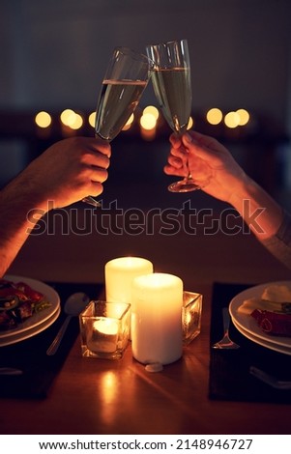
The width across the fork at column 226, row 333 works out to 2.6 cm.
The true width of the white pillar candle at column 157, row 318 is 6.5 cm.
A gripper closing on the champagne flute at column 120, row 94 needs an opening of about 5.5 cm.
